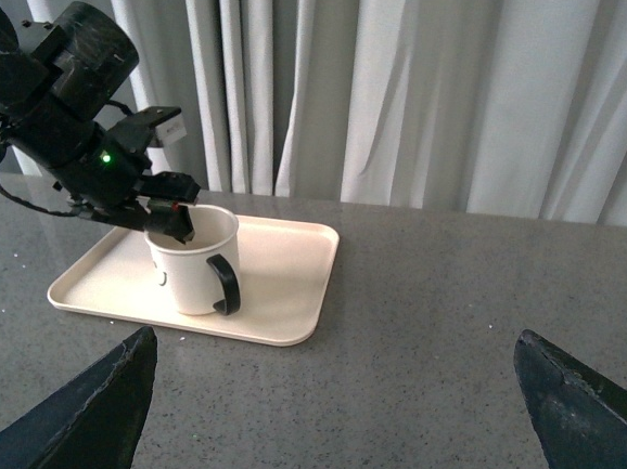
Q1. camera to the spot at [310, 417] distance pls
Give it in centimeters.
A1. About 35.2cm

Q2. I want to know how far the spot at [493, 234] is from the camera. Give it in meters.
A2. About 0.604m

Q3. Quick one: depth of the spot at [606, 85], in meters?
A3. About 0.512m

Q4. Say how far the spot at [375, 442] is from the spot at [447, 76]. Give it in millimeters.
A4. About 446mm

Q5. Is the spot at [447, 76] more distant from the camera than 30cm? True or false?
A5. True

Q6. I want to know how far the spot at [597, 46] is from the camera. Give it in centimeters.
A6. About 50.1cm

